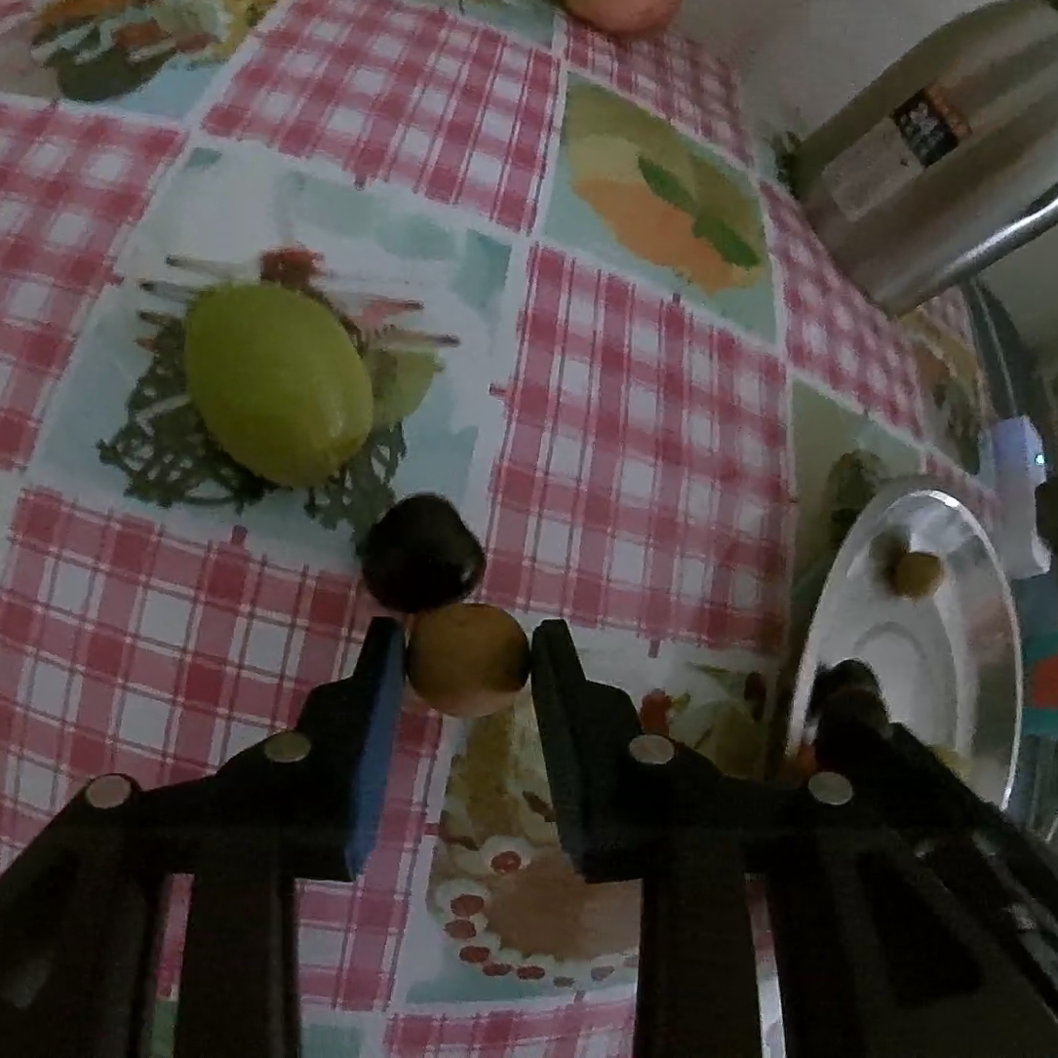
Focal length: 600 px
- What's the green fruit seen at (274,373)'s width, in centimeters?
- 4 centimeters
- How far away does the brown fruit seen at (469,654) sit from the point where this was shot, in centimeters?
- 12 centimeters
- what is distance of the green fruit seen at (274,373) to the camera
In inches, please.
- 5 inches
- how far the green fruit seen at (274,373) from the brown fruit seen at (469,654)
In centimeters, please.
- 7 centimeters
